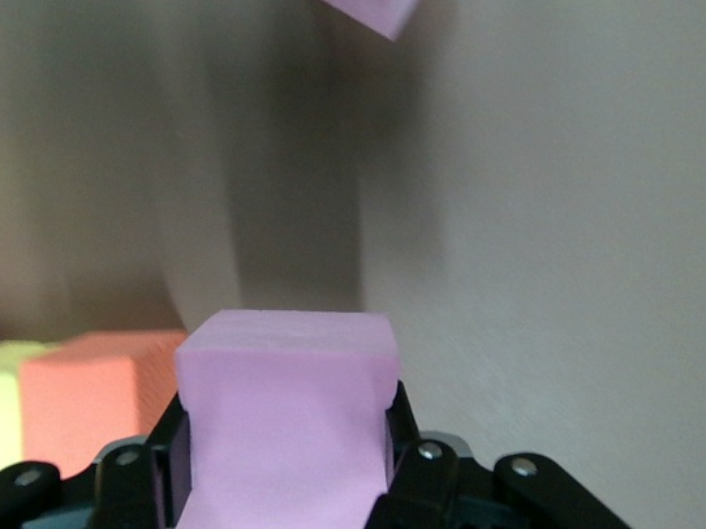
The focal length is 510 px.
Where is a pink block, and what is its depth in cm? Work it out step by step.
Pixel: (287, 392)
Endpoints: (190, 419), (384, 419)
Apparent size = 384 - 190 = 194 px
Real size ≈ 5.3 cm
Depth = focal length · real size / apparent size = 510 · 5.3 / 194 = 13.9 cm
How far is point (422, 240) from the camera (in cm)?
26.9
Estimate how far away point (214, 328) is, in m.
0.156
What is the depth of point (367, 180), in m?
0.273
